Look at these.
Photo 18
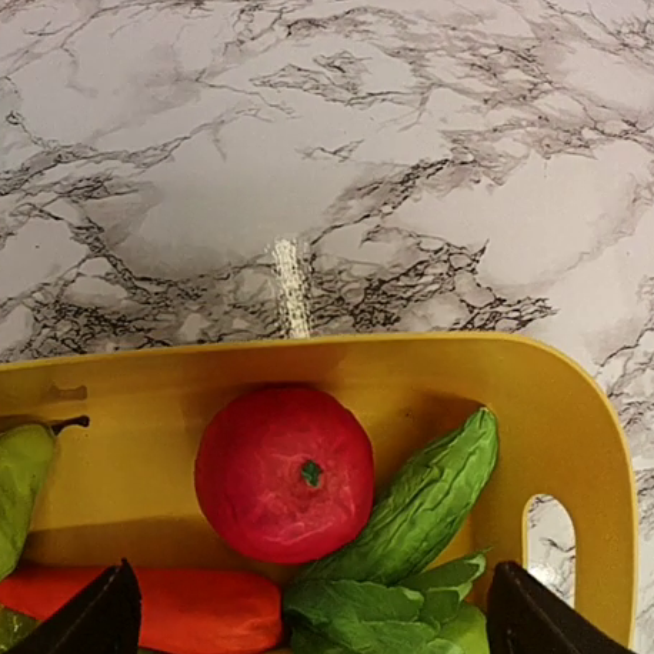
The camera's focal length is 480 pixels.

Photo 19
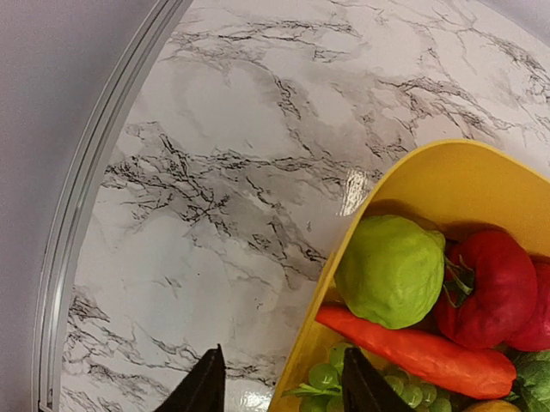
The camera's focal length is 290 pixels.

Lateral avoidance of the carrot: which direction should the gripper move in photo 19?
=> left
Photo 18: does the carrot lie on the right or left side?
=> left
